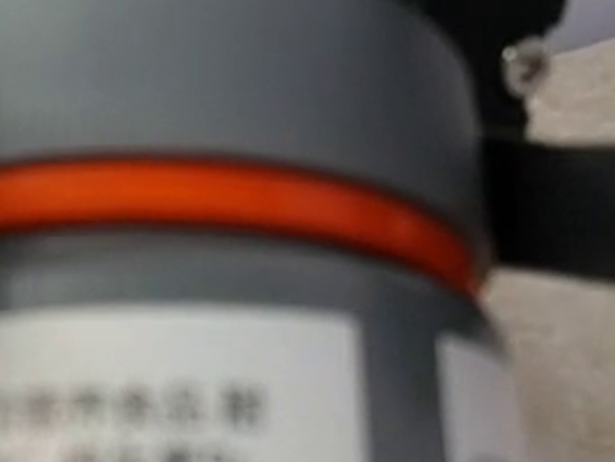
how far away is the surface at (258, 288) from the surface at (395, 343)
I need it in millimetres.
Just about 9 millimetres.

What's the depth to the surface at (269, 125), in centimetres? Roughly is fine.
About 7 centimetres from the camera.

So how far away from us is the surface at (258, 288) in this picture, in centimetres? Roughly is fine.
The camera is 6 centimetres from the surface at (258, 288).

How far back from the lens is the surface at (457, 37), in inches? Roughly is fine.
About 5 inches from the camera.

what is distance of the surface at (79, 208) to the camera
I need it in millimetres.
Somewhere near 67 millimetres.

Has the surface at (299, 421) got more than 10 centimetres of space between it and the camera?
No.

